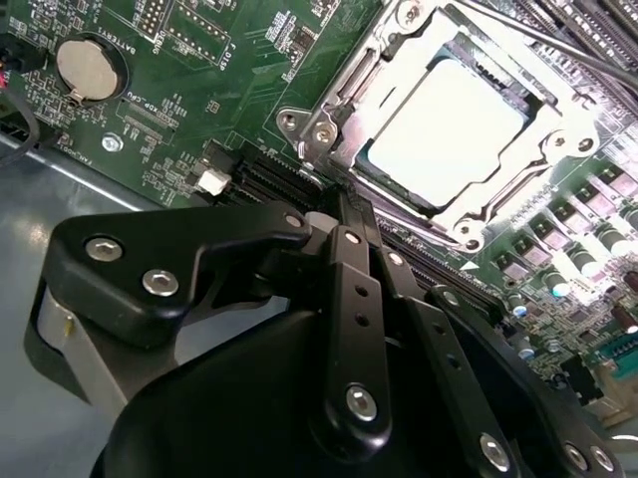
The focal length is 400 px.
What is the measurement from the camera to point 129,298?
0.220 ft

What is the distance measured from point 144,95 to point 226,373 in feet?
0.389

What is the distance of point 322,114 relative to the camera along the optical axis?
5.50 inches

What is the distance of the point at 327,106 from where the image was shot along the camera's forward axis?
5.45 inches

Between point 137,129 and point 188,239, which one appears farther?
point 137,129

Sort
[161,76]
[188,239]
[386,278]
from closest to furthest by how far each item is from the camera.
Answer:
[188,239]
[386,278]
[161,76]

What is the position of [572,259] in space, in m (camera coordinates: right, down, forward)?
(0.114, 0.011, 0.175)

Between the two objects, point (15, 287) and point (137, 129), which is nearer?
point (137, 129)

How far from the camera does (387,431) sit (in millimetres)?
62

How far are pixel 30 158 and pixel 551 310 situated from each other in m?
0.241

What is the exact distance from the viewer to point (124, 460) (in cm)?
5.0

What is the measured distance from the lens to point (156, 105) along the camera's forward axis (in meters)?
0.146

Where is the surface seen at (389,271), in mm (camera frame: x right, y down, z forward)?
(21, 10, 116)

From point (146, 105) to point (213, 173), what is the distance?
0.124 feet

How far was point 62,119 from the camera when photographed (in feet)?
0.494

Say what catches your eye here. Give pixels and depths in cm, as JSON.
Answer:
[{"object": "cpu", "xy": [449, 124], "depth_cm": 13.7}]

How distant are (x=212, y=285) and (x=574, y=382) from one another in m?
0.208

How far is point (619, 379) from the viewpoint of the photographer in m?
0.202
